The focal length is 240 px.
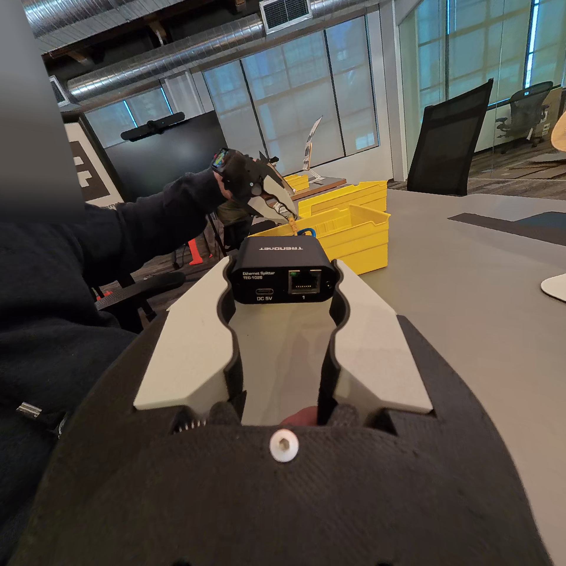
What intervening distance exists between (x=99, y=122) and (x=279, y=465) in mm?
6021

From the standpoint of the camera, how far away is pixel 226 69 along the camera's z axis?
13.759ft

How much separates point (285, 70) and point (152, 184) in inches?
124.99

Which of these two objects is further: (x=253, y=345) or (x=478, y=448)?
(x=253, y=345)

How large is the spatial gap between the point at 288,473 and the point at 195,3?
4916 mm

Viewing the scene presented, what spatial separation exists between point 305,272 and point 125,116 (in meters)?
5.775

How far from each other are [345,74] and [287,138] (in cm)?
147.0

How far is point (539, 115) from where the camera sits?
3.997 m

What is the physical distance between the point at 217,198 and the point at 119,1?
133.20 inches

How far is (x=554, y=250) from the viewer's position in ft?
1.197

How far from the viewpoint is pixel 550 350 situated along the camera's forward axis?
0.231 metres

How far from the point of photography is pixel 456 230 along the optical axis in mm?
530

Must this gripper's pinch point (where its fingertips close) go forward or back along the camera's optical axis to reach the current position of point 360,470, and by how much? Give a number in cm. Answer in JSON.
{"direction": "back", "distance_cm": 10.6}

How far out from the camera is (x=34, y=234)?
31.0 centimetres

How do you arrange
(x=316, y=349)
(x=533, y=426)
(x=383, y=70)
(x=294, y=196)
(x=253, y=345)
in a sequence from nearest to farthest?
1. (x=533, y=426)
2. (x=316, y=349)
3. (x=253, y=345)
4. (x=294, y=196)
5. (x=383, y=70)

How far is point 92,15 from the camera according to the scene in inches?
91.54

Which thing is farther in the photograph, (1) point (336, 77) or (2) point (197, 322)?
(1) point (336, 77)

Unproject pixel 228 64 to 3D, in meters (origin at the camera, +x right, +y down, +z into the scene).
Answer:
(-0.965, -3.836, 4.168)

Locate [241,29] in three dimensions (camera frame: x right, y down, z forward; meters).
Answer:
(-0.598, -3.658, 3.428)

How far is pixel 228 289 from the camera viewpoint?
104 mm

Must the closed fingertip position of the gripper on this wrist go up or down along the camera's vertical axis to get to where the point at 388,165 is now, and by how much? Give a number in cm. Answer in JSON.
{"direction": "up", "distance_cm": 245.3}

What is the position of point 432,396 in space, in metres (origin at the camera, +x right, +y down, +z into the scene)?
(0.040, 0.030, 0.063)

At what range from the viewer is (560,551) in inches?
5.15

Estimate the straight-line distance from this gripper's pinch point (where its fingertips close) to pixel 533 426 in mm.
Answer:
232

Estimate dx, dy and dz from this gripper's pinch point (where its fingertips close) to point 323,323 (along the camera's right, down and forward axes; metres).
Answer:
(0.063, 0.078, 0.219)

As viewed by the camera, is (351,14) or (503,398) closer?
(503,398)

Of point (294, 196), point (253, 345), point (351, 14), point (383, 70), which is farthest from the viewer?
point (383, 70)
